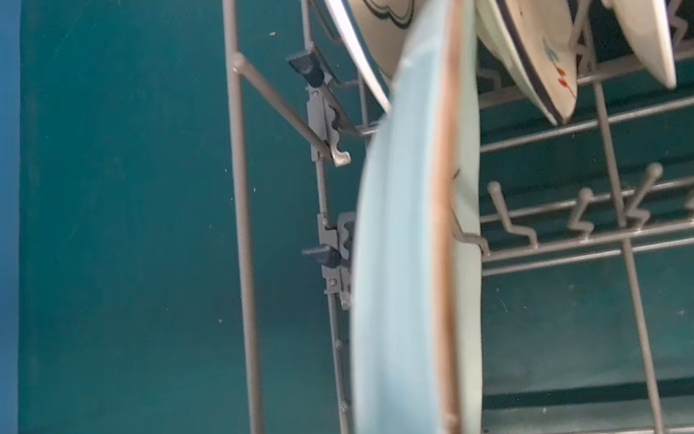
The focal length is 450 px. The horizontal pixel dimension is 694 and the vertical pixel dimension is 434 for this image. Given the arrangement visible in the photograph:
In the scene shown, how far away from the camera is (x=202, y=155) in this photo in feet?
1.232

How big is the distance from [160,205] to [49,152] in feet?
0.441

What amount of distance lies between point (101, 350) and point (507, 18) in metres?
0.371

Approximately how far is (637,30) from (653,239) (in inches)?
4.93

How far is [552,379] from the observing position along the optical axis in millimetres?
254

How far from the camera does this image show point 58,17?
46.1cm

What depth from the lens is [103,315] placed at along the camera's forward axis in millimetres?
380

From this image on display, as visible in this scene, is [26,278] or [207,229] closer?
[207,229]

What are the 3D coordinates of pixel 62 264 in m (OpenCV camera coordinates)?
(-0.243, 0.041, 0.405)

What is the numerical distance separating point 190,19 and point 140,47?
0.051 meters

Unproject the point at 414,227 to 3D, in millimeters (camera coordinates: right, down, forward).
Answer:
(14, 3, 91)

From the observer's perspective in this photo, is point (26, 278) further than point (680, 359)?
Yes

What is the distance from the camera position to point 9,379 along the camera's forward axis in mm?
426

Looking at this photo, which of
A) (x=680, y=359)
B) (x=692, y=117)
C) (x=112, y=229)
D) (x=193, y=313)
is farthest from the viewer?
(x=112, y=229)

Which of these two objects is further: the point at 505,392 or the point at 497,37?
the point at 505,392

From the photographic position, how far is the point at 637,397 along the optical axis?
0.237 metres

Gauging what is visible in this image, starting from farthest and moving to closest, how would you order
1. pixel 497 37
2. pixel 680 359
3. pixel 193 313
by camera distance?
pixel 193 313, pixel 680 359, pixel 497 37

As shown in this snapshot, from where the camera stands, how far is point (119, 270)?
383 millimetres

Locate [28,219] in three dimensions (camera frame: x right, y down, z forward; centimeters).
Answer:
(-28.4, 0.5, 42.9)

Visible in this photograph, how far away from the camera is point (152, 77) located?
40.9cm

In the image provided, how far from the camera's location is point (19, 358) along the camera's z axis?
405 mm

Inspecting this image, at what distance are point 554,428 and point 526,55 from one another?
19.6 cm

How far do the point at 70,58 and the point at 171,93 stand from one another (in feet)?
0.394
